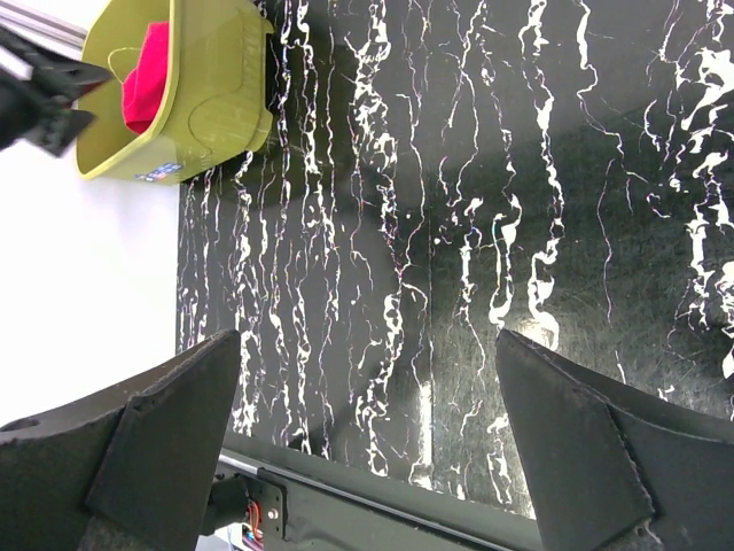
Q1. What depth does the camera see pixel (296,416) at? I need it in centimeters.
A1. Roughly 60.9 centimeters.

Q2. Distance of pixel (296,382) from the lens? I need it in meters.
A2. Somewhere near 0.613 meters.

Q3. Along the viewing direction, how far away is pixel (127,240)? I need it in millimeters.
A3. Approximately 849 millimeters.

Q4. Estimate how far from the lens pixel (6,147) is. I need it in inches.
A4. Roughly 18.3 inches.

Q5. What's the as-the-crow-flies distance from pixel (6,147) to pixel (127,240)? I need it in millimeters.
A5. 398 millimeters or so.

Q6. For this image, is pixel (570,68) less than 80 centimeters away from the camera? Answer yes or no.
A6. Yes

